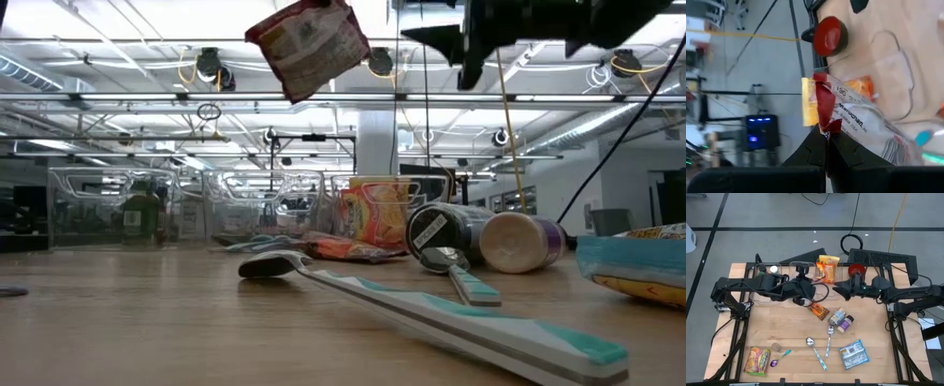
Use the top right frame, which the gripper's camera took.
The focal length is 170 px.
<question>Camera distance of the snack packet @ column 849, row 116?
A. 0.06 metres B. 0.12 metres</question>
<answer>B</answer>
<question>Between the snack packet @ column 849, row 116 and the surface at column 812, row 32, what's the distance?
A. 2.61 metres B. 5.69 metres C. 1.20 metres D. 0.55 metres</question>
<answer>D</answer>
<question>What distance is the surface at column 690, row 95 from the camera at?
A. 2.46 metres B. 1.67 metres</question>
<answer>A</answer>
<question>For my depth test, please say which of the surface at column 828, row 145 and the surface at column 691, row 24 is the farther object.
A. the surface at column 828, row 145 B. the surface at column 691, row 24</question>
<answer>B</answer>
<question>What's the range from the camera to the surface at column 812, row 32?
A. 0.18 metres B. 0.61 metres C. 0.33 metres</question>
<answer>B</answer>
<question>How much is the distance from the surface at column 814, row 152 to the surface at column 847, row 119?
A. 0.08 metres B. 0.05 metres</question>
<answer>B</answer>
